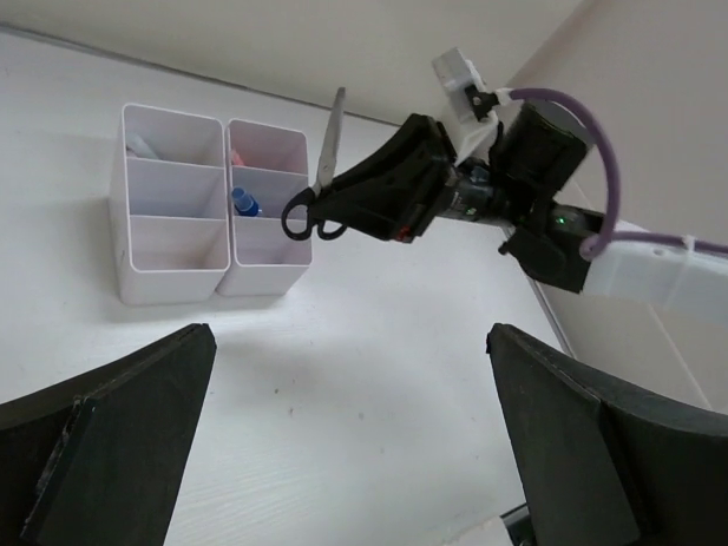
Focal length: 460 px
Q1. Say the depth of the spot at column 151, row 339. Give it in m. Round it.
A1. Roughly 0.46 m

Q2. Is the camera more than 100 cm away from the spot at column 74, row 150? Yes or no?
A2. No

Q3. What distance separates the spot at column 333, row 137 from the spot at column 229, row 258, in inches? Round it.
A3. Roughly 7 in

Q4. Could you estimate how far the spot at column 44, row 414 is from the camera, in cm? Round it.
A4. Roughly 8 cm

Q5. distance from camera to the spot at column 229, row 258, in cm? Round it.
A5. Roughly 47 cm

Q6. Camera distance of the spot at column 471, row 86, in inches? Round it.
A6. Roughly 13 in

